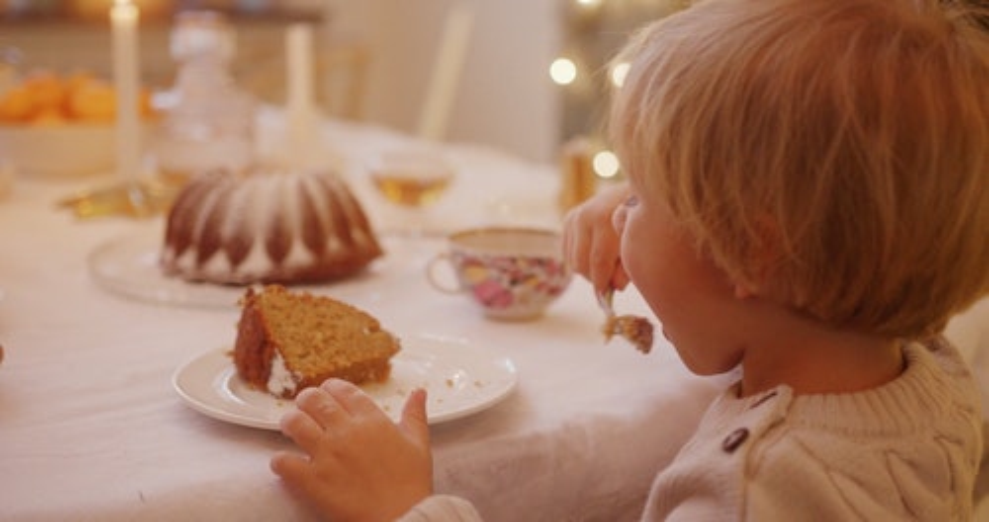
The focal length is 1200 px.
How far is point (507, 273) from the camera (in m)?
1.20
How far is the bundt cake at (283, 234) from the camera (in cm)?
131.2
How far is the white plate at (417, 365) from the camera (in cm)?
96.4
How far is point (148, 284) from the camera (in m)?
1.32
